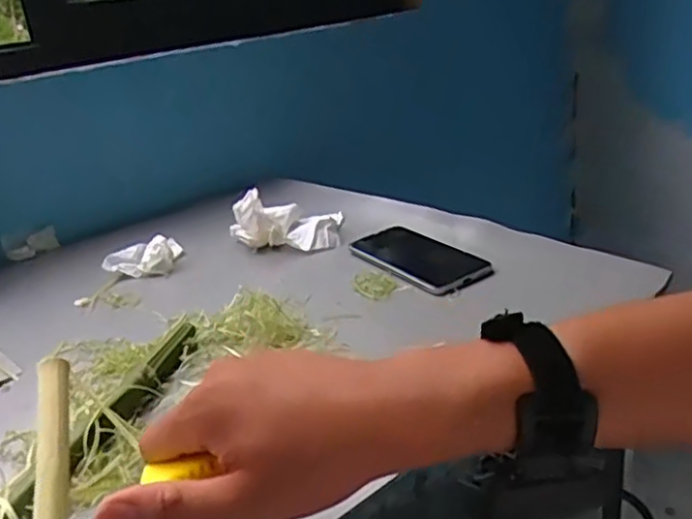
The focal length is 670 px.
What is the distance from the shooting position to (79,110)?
2.887ft

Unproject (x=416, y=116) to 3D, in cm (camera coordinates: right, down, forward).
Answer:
(18.5, -37.3, 174.6)

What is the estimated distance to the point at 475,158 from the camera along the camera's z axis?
1802 millimetres

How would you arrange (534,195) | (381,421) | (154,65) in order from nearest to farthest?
(381,421) < (154,65) < (534,195)

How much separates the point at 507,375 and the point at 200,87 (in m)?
0.801

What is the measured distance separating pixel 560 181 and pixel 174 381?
4.552ft

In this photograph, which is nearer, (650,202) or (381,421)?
(381,421)

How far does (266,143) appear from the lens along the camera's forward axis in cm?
178.9

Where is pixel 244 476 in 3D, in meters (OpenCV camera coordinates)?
(-0.044, 0.094, 0.290)

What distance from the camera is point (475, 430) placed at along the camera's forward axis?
0.948 ft

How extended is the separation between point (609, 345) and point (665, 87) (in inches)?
46.82

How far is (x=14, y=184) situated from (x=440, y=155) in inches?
49.24

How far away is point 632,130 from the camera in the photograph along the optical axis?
1.451 metres

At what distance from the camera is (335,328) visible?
58.6 cm

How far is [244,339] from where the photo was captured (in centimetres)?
58.3

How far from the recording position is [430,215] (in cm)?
78.6

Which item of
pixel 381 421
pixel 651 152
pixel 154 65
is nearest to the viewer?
pixel 381 421

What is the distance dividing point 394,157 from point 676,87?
78.7 centimetres

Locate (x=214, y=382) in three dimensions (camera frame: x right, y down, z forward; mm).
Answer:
(-61, 57, 310)

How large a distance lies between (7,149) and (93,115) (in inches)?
4.79

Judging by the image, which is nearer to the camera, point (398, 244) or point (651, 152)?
point (398, 244)

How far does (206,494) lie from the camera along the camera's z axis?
0.290m

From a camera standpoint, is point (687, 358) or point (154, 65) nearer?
point (687, 358)
